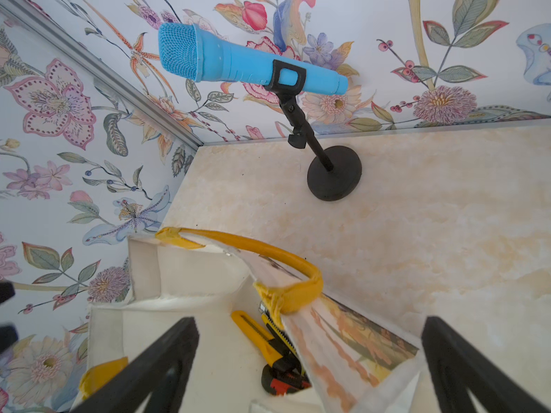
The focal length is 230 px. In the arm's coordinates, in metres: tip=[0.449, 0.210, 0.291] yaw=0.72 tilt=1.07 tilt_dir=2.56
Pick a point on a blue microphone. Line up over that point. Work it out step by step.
Blue microphone: at (242, 61)
Where the gripper would land: (401, 348)
Gap right in the image ≈ -0.082 m
Gap up in the image ≈ 0.246 m
Image right, in the arm's axes = (cos(yaw), sin(yaw)) = (cos(0.72), sin(0.72)) = (0.752, 0.659)
Image up, in the arm's axes = (-sin(yaw), cos(yaw)) = (-0.659, 0.752)
Move = gap right · image right + gap up · image up = -0.082 · (0.752, 0.659) + 0.246 · (-0.659, 0.752) = (-0.224, 0.131) m
Goal = tip + move = (0.449, 0.210) + (-0.224, 0.131) = (0.225, 0.341) m
Distance to move = √((-0.224)² + 0.131²) = 0.259 m
Lined up before the move (within 0.02 m)? 0.259 ≥ 0.02, so no
